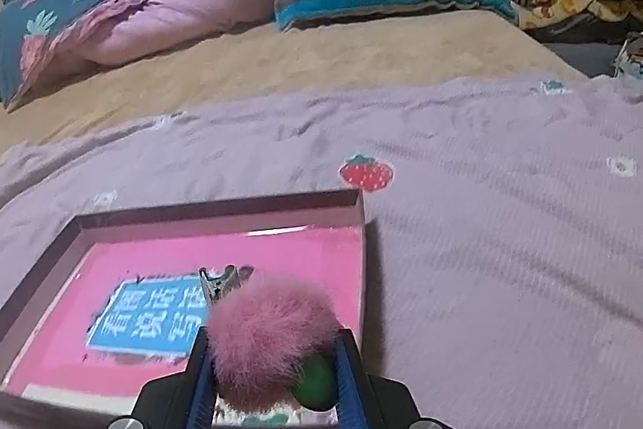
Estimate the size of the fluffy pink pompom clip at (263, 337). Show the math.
True size ≈ 3.7 cm
Endpoints: (223, 400), (304, 277)
Size in pixels = √((304 − 223)² + (400 − 277)²) = 147 px
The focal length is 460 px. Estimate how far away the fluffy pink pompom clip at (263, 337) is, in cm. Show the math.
Distance = focal length × true size ÷ size in pixels = 460 × 3.7 ÷ 147 = 11.6 cm
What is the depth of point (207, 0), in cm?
120.3
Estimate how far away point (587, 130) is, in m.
0.443
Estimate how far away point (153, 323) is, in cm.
35.6
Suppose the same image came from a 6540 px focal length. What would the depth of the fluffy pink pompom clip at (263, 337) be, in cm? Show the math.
Distance = focal length × true size ÷ size in pixels = 6540 × 3.7 ÷ 147 = 164.6 cm
